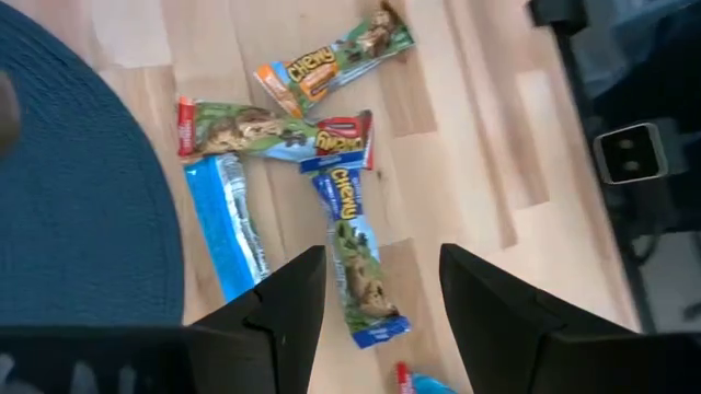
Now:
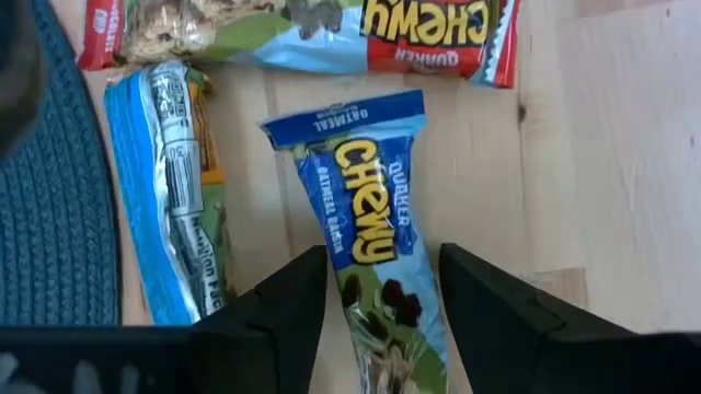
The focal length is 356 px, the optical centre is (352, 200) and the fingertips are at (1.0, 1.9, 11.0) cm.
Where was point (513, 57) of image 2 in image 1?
[373, 155]
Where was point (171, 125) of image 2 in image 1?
[236, 182]
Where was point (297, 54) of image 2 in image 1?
[283, 153]
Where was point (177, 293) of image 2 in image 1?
[244, 263]
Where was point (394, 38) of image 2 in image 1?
[327, 149]
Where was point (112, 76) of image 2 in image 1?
[188, 158]
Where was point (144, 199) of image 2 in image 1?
[220, 217]
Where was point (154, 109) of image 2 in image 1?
[226, 174]
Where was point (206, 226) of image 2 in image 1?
[253, 227]
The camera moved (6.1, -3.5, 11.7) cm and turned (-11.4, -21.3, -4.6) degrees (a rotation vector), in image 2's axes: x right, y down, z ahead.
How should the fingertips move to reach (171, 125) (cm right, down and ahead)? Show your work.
In image 1: (236, 182)
Lens distortion: small
Corrected for the turn = (236, 182) rotated by (11.4, 21.3, 4.6) degrees = (376, 107)
Parallax in x = 376 - 171 = 205 px
Pixels from centre = 376 - 352 = 24 px
Depth = (focal length * move right - pixels from centre * move ahead) / parallax = (356 * 6.1 - 24 * 11.7) / 205 = (2171.6 - 280.8) / 205 = 1890.8 / 205 = 9.2 cm
Right of the camera = (x - centre x) * depth / focal length = (171 - 352) * 9.2 / 356 = -4.7 cm
Down from the camera = (y - centre y) * depth / focal length = (125 - 200) * 9.2 / 356 = -1.9 cm
Offset = (right, down, depth) - fingertips = (-4.7, -1.9, 9.2) - (1.0, 1.9, 11.0) = (-5.7, -3.8, -1.8) cm
Would the fingertips close on that exact spot? no
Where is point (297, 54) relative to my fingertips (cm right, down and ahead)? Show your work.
In image 1: (283, 153)
Lens distortion: small
Corrected for the turn = (283, 153) rotated by (11.4, 21.3, 4.6) degrees = (424, 77)
Parallax in x = 424 - 297 = 127 px
Pixels from centre = 424 - 352 = 72 px
Depth = (focal length * move right - pixels from centre * move ahead) / parallax = (356 * 6.1 - 72 * 11.7) / 127 = (2171.6 - 842.4) / 127 = 1329.2 / 127 = 10.5 cm
Right of the camera = (x - centre x) * depth / focal length = (297 - 352) * 10.5 / 356 = -1.6 cm
Down from the camera = (y - centre y) * depth / focal length = (54 - 200) * 10.5 / 356 = -4.3 cm
Offset = (right, down, depth) - fingertips = (-1.6, -4.3, 10.5) - (1.0, 1.9, 11.0) = (-2.6, -6.2, -0.5) cm
Would the fingertips close on that exact spot? no
